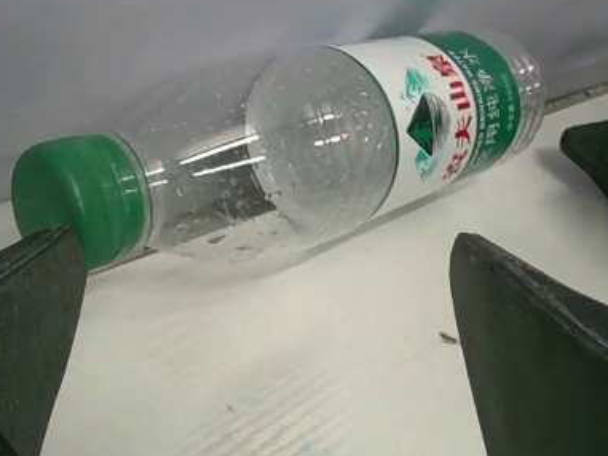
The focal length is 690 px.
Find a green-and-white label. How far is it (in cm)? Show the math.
Pixel: (442, 74)
Endpoints: (421, 37), (454, 178)
Apparent size = √((454 - 421)² + (178 - 37)²) = 145 px
True size ≈ 5.2 cm
Depth = focal length · true size / apparent size = 690 · 5.2 / 145 = 24.7 cm
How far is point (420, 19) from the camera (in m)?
0.29
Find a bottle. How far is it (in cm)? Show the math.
Pixel: (292, 142)
Endpoints: (258, 56), (298, 250)
Apparent size = √((298 - 258)² + (250 - 56)²) = 198 px
True size ≈ 6.1 cm
Depth = focal length · true size / apparent size = 690 · 6.1 / 198 = 21.3 cm
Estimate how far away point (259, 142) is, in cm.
19.0
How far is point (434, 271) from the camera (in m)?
0.28
